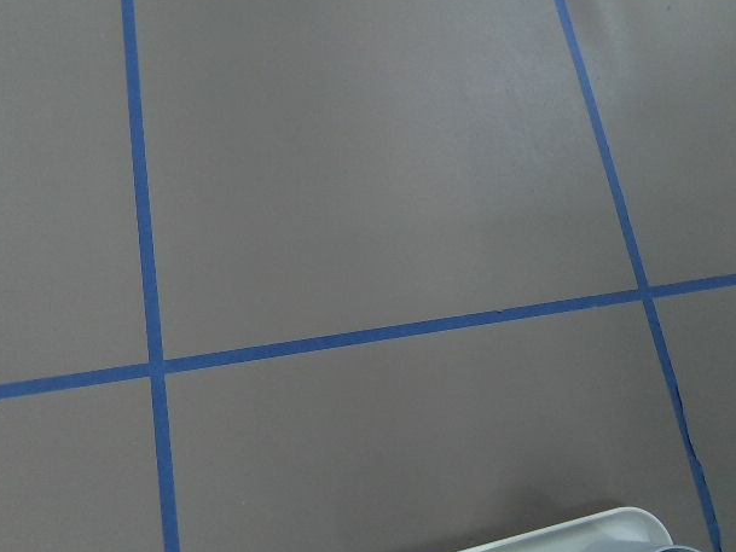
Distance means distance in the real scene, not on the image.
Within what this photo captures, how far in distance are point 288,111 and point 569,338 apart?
30.1 cm

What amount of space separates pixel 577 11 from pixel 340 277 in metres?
0.359

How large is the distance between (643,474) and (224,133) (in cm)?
43.3

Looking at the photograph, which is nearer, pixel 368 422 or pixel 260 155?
pixel 368 422

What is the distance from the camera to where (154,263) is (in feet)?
1.404

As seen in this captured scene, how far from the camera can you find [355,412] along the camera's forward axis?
42.2 cm

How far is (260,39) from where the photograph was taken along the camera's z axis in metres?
0.489

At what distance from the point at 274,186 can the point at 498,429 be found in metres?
0.261

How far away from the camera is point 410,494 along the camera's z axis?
1.353 ft

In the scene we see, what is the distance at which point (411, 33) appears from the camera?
0.513 metres

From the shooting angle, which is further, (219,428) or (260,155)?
(260,155)

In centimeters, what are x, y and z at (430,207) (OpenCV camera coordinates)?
(5.3, -5.8, 47.3)

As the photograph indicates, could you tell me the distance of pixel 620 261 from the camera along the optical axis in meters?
0.485

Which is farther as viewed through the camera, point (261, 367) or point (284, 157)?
point (284, 157)

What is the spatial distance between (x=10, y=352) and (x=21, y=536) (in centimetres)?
12.4

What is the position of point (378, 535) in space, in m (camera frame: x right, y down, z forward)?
(0.008, 0.186, 0.402)

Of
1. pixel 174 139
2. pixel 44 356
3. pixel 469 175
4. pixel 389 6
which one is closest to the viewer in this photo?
pixel 44 356

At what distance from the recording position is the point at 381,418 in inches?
16.67

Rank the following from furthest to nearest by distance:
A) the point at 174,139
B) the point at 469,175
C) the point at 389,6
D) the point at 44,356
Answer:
1. the point at 389,6
2. the point at 469,175
3. the point at 174,139
4. the point at 44,356

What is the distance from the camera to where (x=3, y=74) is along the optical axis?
1.470 feet

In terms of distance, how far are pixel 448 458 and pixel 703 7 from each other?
524 millimetres

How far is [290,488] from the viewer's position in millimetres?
402

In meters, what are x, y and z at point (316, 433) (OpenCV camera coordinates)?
(-0.038, 0.116, 0.414)
